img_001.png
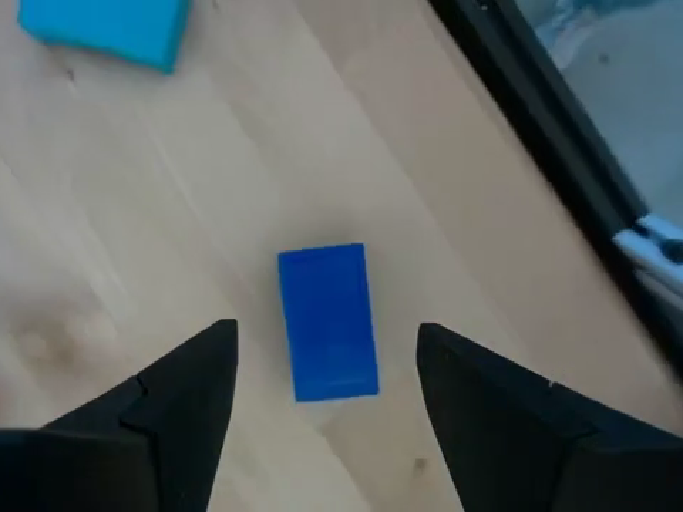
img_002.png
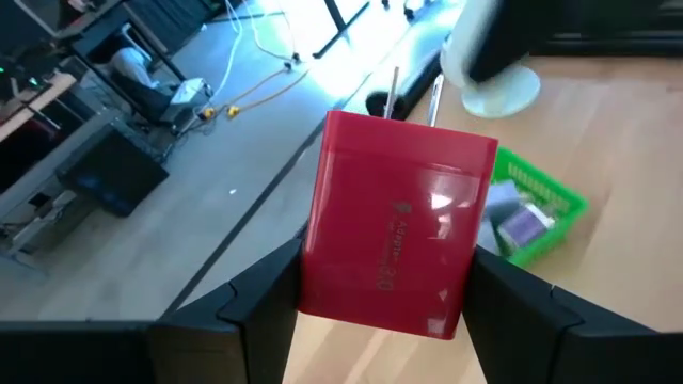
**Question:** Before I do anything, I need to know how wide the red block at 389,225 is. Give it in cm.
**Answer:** about 4.4 cm

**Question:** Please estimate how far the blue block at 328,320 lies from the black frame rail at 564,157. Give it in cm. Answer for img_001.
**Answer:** about 12.2 cm

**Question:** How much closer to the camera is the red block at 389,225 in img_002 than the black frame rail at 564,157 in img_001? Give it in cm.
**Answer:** 10.1 cm

